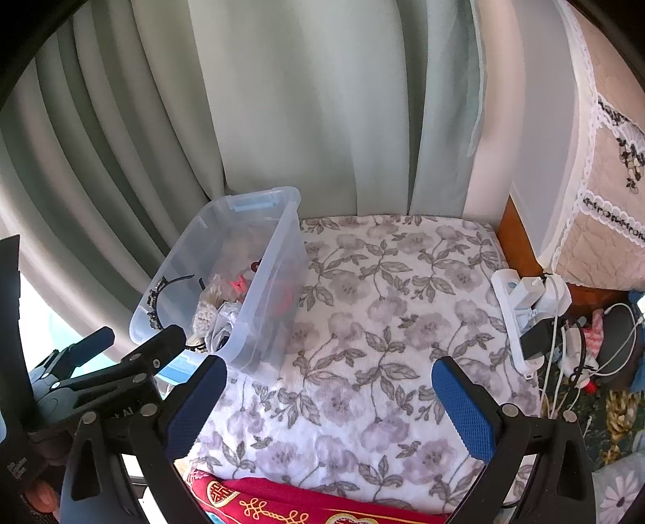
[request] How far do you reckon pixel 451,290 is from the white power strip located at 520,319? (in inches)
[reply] 5
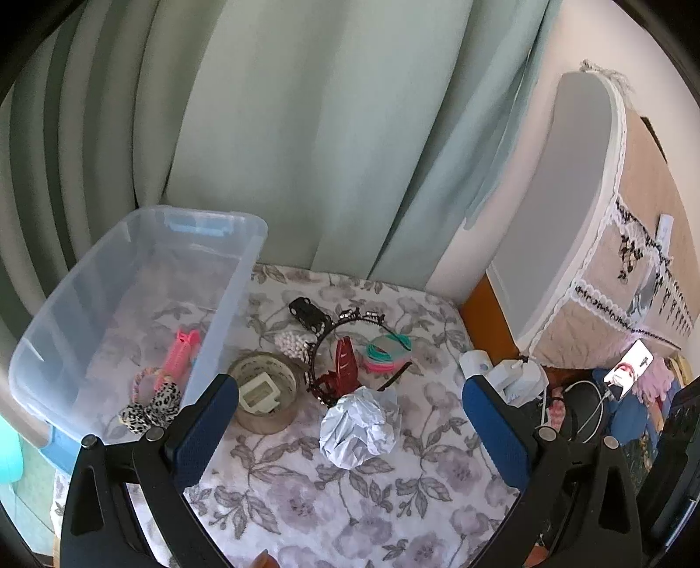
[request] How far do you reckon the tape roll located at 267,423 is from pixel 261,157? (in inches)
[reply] 14
